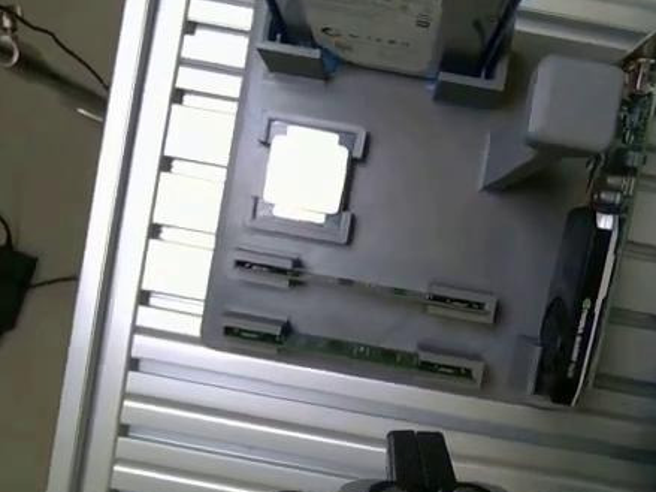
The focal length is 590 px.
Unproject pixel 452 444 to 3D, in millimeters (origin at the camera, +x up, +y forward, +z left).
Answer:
(-117, 335, -73)

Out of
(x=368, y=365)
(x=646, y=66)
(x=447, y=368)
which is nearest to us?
(x=646, y=66)

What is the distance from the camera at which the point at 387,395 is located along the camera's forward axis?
338 millimetres

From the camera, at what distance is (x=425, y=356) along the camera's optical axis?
0.310 metres

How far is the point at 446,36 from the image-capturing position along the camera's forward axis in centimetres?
27.0

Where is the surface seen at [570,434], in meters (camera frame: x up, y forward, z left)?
(-0.110, 0.329, -0.142)

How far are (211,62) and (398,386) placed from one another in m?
0.217

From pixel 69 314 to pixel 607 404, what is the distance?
1.137 m

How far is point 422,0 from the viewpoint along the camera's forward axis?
241mm

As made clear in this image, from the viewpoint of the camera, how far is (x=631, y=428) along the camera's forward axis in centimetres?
32.5

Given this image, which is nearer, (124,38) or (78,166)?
(124,38)

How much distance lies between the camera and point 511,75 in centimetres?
32.8

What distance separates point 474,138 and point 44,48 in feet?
3.878

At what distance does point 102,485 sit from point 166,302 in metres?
0.116

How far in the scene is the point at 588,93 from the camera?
19.1cm

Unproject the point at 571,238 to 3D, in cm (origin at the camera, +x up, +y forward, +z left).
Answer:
(0.4, 27.9, -11.9)

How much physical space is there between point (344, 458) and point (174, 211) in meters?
0.176

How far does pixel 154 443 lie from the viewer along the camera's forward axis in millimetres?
352

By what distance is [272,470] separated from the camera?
344mm

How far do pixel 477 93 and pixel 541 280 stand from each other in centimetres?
10.9

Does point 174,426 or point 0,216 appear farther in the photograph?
point 0,216

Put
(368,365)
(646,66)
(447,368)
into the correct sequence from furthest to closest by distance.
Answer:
(368,365), (447,368), (646,66)

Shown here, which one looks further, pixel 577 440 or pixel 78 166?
pixel 78 166
